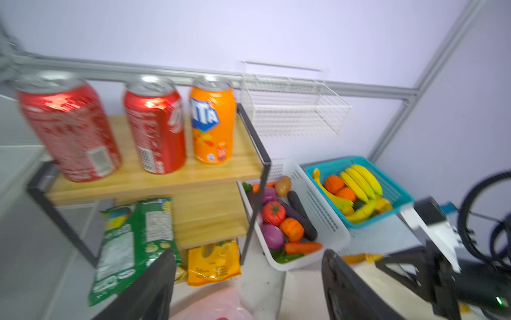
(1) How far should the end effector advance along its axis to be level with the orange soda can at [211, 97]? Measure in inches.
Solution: 6.6 in.
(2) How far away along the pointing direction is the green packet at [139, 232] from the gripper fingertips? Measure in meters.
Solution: 0.179 m.
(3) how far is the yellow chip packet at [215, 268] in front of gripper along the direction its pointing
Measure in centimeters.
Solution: 22.1 cm.
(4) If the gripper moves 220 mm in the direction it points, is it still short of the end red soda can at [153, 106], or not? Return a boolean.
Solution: False
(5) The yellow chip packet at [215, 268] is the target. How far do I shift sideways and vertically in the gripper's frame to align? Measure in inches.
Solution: Left by 3.3 in and down by 13.3 in.
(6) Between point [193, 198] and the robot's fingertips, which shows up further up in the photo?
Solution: Point [193, 198].
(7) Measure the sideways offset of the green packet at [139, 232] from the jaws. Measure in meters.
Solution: Left by 0.202 m.
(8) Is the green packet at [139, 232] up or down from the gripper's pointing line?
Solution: Down.
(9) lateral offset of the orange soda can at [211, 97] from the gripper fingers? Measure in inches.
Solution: Left by 1.8 in.
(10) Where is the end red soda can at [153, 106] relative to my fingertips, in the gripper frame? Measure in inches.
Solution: Left by 4.0 in, up by 1.9 in and forward by 5.4 in.
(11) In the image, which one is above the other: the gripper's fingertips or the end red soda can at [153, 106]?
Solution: The end red soda can at [153, 106].
